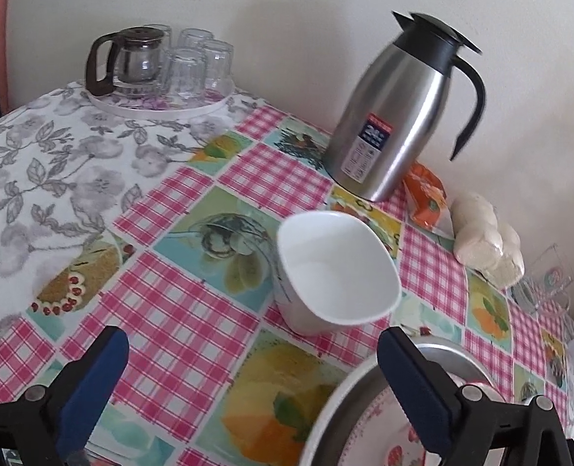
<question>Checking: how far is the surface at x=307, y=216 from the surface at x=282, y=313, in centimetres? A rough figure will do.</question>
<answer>9 centimetres</answer>
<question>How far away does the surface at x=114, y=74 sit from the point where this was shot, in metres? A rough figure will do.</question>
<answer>0.38 metres</answer>
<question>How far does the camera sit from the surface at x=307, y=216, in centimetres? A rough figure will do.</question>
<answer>27 centimetres</answer>
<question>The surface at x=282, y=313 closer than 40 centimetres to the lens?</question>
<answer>yes</answer>
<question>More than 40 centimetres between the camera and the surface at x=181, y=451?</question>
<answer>no</answer>
